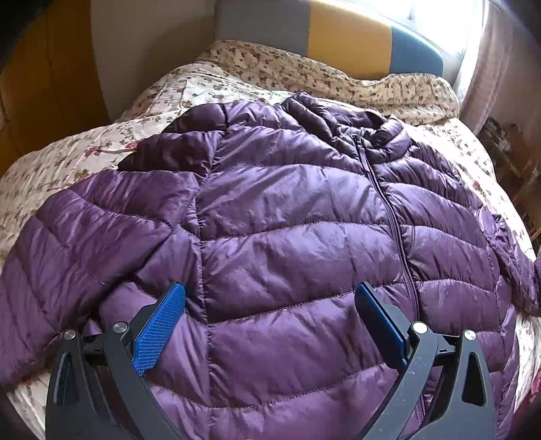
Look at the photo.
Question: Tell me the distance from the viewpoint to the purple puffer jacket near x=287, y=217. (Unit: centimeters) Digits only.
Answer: 14.3

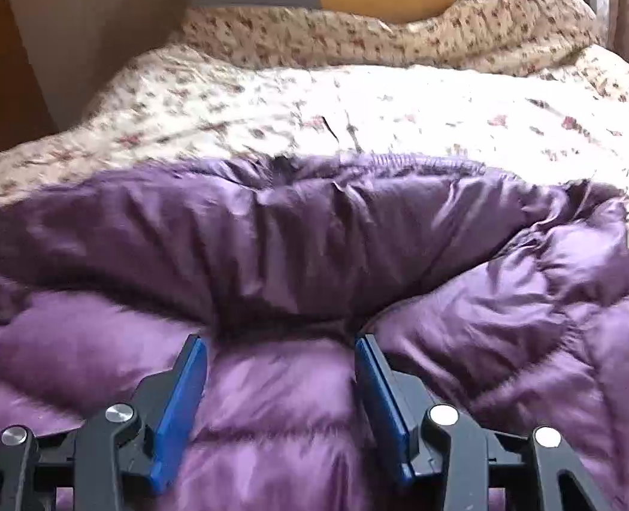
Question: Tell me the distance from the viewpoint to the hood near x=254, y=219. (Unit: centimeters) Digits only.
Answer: 15.2

